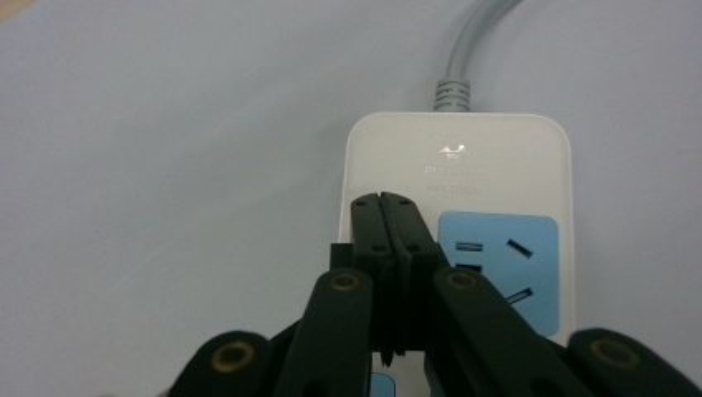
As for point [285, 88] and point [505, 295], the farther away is point [285, 88].
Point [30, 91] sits 7 in from the camera.
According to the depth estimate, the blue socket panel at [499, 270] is 4 in from the camera.
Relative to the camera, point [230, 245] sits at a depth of 6 in.
